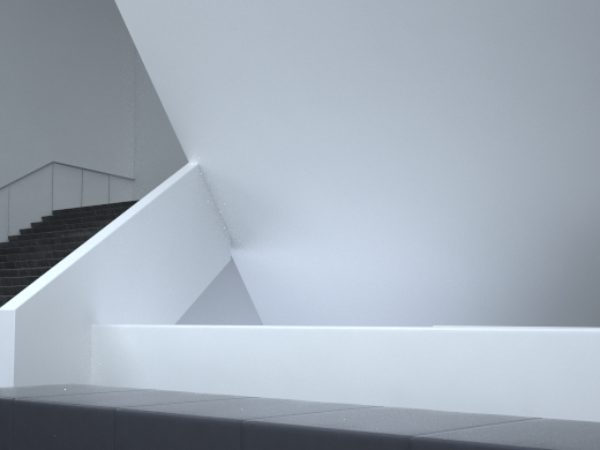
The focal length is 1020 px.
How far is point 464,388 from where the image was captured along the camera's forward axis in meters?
9.43

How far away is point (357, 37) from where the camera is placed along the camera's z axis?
11.9m

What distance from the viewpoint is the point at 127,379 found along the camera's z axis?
12357 mm

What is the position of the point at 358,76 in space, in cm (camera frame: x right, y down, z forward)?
(70, -180, 1250)

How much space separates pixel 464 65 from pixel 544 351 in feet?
11.9

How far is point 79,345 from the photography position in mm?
12517

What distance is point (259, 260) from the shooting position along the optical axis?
60.1ft

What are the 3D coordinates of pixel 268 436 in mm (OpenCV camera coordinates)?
(-186, 1205, 5898)

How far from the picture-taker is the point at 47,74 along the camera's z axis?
22505mm

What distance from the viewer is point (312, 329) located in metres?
10.6

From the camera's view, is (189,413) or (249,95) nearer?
(189,413)

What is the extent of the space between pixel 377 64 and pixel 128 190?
14.3 metres

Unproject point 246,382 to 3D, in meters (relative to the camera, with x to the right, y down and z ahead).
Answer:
(-0.59, 1.70, 11.11)

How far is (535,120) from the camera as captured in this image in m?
11.3

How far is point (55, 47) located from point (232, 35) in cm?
1071

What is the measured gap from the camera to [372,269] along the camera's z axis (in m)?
16.1

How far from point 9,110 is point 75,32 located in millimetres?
3245

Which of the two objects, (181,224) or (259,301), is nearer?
(181,224)

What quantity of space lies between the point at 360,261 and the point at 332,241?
52 cm

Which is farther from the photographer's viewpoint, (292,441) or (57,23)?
(57,23)

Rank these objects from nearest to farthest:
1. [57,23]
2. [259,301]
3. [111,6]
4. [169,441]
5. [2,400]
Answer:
[169,441] < [2,400] < [259,301] < [57,23] < [111,6]

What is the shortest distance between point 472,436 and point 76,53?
1987cm

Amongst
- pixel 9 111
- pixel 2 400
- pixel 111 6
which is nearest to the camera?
pixel 2 400
